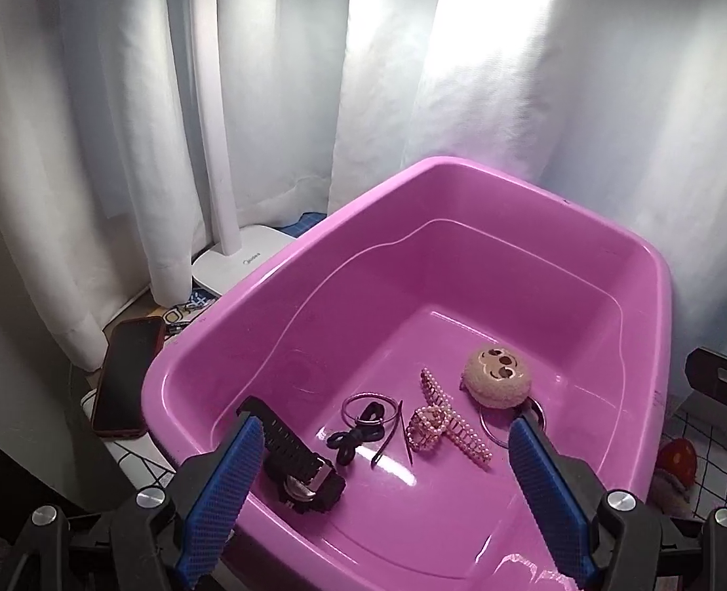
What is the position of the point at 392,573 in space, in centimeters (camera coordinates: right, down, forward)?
(2.0, 22.5, 27.0)

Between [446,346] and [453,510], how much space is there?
0.19 metres

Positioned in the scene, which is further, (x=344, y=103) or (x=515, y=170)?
(x=344, y=103)

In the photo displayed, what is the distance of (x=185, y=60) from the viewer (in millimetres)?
346

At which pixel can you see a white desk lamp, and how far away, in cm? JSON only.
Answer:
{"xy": [219, 136], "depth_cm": 41.4}

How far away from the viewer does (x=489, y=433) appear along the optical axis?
0.36 meters

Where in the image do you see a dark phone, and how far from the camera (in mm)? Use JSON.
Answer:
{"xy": [127, 376], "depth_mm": 390}

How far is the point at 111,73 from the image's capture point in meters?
0.28

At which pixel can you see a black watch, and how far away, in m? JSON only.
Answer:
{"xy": [297, 462], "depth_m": 0.265}

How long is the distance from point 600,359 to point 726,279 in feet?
0.47

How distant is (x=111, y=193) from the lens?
15.38 inches

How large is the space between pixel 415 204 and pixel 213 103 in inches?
9.72

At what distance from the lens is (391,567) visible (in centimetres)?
27.4

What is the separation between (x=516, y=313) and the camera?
16.49 inches

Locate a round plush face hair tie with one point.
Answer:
[496, 376]

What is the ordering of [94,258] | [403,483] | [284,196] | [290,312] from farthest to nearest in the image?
[284,196], [94,258], [403,483], [290,312]

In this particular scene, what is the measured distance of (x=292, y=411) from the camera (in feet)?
1.06

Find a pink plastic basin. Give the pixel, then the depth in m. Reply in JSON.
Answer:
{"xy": [518, 189], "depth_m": 0.351}

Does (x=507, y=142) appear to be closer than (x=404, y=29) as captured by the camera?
Yes

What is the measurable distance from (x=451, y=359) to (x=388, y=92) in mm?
316

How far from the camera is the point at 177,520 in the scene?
0.07 m

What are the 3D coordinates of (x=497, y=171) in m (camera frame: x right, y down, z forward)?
(0.128, -0.121, 0.362)
